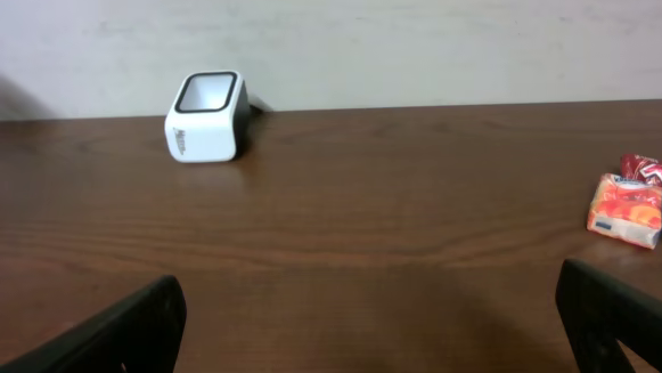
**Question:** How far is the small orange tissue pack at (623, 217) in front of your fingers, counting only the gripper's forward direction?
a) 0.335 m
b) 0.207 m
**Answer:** b)

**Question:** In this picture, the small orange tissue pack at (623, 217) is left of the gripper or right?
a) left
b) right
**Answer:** b)

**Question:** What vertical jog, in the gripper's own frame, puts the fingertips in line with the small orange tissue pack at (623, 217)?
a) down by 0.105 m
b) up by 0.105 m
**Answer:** a)

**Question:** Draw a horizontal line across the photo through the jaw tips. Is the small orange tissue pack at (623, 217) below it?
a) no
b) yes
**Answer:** a)

